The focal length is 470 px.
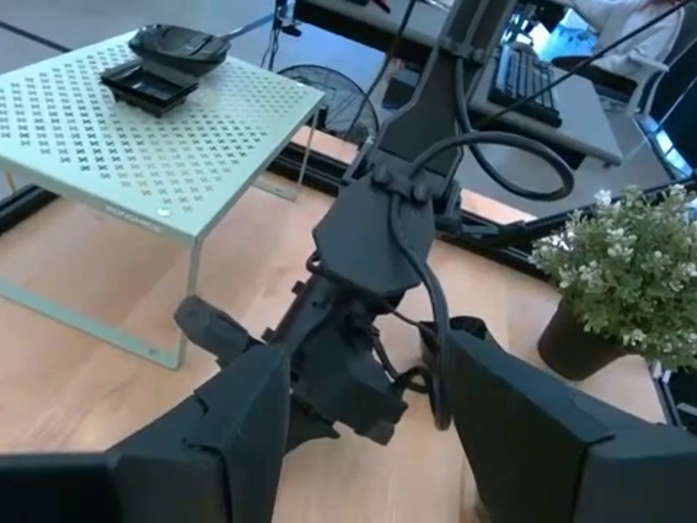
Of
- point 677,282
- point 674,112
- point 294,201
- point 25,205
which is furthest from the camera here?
point 674,112

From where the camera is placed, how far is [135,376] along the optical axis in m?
0.377

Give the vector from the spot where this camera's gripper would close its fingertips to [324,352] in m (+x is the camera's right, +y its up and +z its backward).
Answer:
(-0.019, -0.037, -0.187)

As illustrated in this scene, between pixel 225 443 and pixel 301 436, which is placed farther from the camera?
pixel 301 436

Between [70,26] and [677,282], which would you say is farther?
[70,26]

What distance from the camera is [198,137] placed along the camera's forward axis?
392mm

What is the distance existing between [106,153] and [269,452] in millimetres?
327

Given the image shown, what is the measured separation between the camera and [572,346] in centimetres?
50.2

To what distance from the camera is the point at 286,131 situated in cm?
44.6

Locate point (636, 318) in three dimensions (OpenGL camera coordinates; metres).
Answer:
(0.252, -0.051, -0.426)

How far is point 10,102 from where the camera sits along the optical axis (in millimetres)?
349

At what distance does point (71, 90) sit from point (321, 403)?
1.109ft

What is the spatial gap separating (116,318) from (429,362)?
302mm

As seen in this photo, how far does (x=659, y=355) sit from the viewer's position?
425 mm

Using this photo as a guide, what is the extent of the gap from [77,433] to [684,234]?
20.32 inches

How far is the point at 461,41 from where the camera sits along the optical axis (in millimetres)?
327

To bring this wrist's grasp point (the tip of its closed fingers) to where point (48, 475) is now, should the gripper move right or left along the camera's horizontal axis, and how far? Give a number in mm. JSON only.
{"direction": "left", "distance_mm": 26}

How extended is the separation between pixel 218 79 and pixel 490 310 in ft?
1.346

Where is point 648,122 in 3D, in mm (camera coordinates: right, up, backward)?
(2459, 1141, -4009)

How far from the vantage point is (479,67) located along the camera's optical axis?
328mm

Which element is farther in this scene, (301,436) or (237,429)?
(301,436)

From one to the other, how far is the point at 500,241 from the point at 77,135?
1.710ft

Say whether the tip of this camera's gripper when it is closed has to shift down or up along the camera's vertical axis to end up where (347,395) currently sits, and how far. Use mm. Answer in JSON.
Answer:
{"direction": "down", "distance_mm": 59}

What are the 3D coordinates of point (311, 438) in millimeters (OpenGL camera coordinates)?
(-26, -123, -326)

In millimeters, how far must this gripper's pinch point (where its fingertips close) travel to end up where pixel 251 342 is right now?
193

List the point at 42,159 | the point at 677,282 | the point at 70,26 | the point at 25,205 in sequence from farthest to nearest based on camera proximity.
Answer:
the point at 70,26 > the point at 25,205 > the point at 677,282 > the point at 42,159

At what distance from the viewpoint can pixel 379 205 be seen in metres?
0.260
